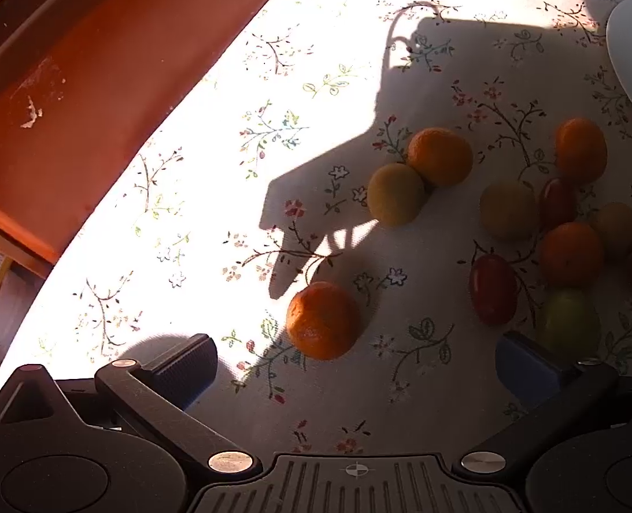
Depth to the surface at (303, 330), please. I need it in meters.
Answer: 0.169 meters
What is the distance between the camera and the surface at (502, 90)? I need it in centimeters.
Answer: 22.1 centimeters
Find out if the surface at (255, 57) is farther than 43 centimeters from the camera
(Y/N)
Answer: N
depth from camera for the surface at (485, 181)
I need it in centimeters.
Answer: 20.4 centimeters
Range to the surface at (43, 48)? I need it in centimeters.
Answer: 18.1 centimeters
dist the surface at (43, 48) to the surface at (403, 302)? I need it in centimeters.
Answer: 23.1 centimeters
